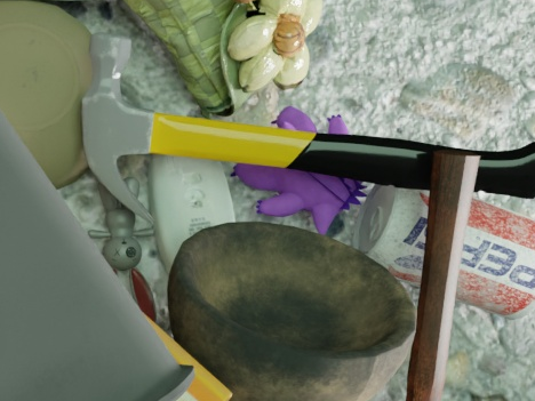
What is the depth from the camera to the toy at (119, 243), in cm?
76.1
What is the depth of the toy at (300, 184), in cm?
78.9
